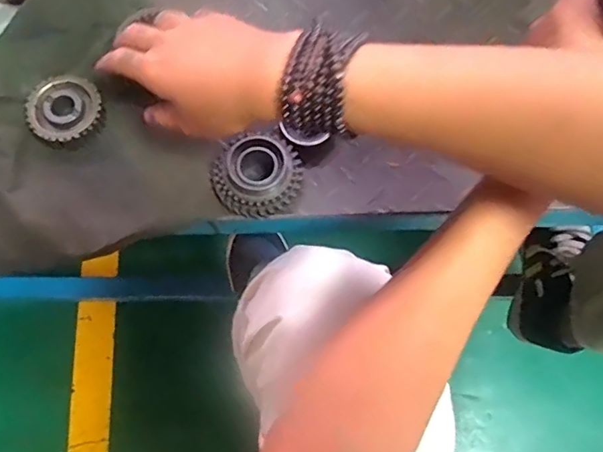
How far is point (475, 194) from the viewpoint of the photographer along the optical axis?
0.329 metres

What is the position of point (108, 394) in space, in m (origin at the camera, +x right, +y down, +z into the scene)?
(-0.413, 0.361, 1.055)

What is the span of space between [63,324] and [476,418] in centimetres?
88.2

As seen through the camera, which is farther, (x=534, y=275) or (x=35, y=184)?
(x=534, y=275)

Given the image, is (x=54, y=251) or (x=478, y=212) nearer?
(x=478, y=212)

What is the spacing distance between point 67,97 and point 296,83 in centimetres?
27.2

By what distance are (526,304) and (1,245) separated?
0.753 meters

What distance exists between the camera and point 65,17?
0.452m

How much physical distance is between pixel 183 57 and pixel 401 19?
26.7cm

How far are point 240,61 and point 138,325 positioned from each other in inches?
36.55

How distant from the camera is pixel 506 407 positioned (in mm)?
1071

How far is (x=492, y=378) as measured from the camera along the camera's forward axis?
108.0 centimetres

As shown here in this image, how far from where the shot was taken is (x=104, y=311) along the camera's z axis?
3.595 feet

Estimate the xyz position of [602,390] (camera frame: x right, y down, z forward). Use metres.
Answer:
(0.575, 0.321, 1.061)

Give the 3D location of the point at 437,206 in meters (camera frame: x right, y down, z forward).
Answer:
(0.117, -0.016, 0.472)

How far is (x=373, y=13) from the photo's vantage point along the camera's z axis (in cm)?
53.2

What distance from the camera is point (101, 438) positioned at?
1.021m

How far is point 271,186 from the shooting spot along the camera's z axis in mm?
452

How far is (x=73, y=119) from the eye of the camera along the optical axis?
0.460 meters

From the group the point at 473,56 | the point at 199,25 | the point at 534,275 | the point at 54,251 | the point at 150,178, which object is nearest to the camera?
the point at 473,56

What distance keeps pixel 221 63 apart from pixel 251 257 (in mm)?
534

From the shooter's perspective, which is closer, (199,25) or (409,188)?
(199,25)

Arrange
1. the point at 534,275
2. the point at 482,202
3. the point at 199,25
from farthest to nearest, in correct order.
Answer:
the point at 534,275, the point at 199,25, the point at 482,202
